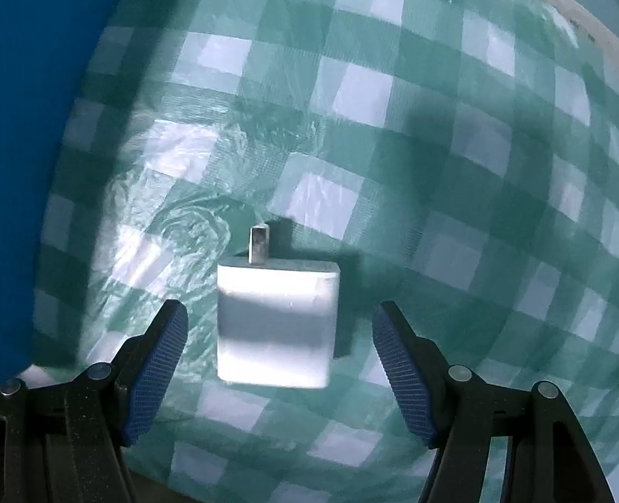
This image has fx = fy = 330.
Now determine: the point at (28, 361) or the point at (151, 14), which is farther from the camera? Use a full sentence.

Looking at the point at (28, 361) and the point at (151, 14), the one further back is the point at (28, 361).

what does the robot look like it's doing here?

Lining up to grasp something

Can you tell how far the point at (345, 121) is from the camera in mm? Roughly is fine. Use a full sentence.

In camera coordinates, the point at (345, 121) has a depth of 138 mm.

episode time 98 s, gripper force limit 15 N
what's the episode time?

The episode time is 98 s.

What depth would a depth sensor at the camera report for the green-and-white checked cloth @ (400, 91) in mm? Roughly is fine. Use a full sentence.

The green-and-white checked cloth @ (400, 91) lies at roughly 136 mm from the camera.

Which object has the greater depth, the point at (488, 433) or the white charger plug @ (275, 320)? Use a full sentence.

Of the point at (488, 433) and the white charger plug @ (275, 320), the one with the larger depth is the white charger plug @ (275, 320).

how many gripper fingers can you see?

There are two gripper fingers in view.

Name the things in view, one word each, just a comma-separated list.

plug, tablecloth, gripper

